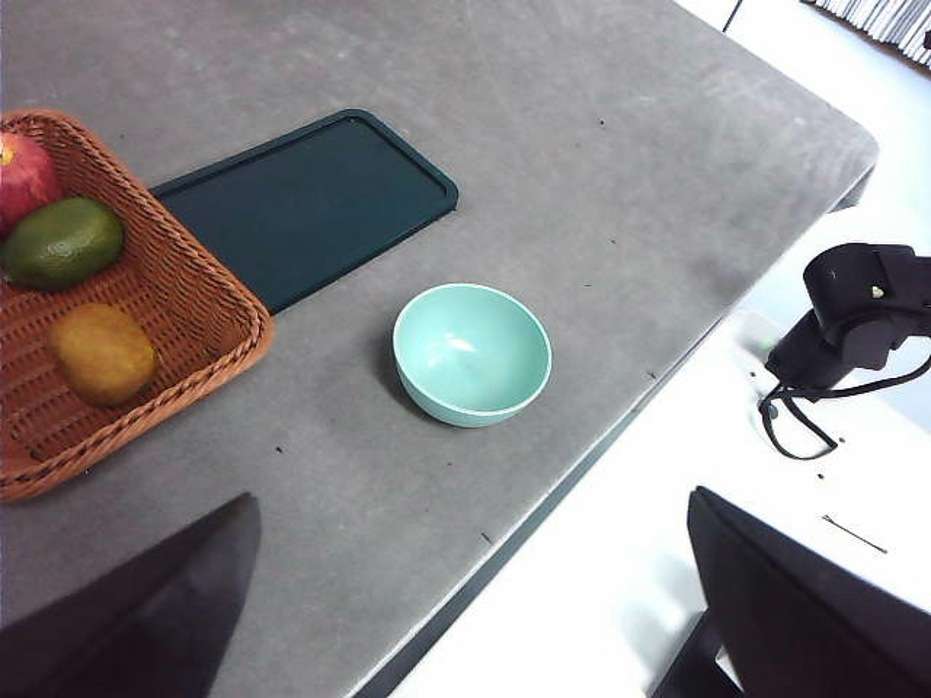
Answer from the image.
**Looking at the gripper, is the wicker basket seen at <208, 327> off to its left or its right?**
left

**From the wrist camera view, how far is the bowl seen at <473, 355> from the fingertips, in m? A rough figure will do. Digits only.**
0.43

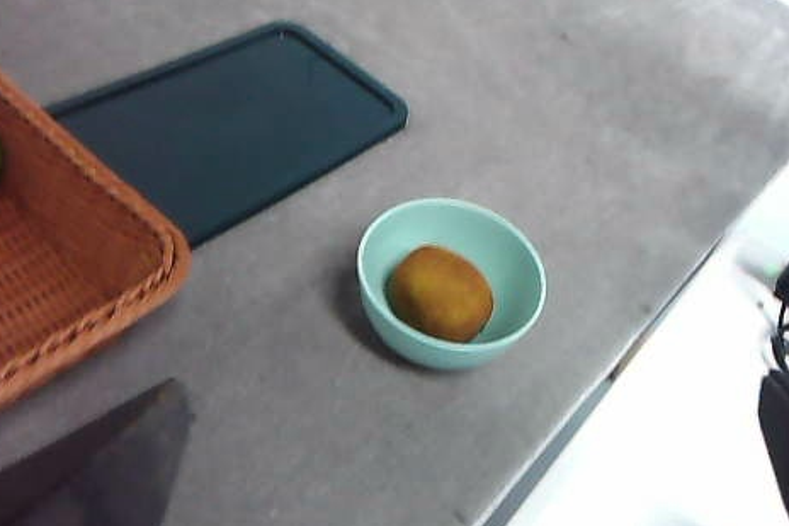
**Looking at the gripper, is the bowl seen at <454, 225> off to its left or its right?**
left

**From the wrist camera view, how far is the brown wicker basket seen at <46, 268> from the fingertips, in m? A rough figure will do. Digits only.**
0.43

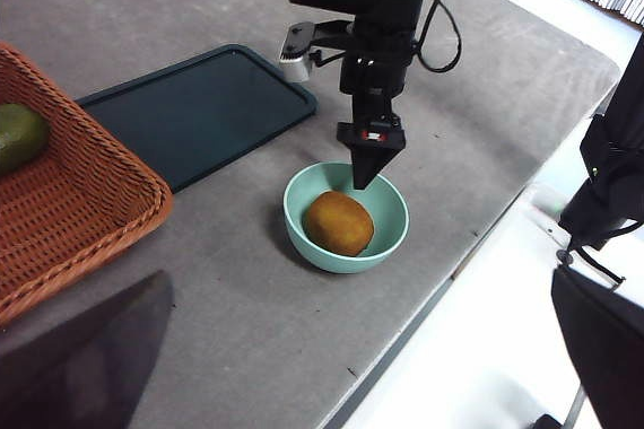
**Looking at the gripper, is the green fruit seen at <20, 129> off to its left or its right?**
left

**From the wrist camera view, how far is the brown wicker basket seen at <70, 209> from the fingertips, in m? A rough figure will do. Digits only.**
0.43

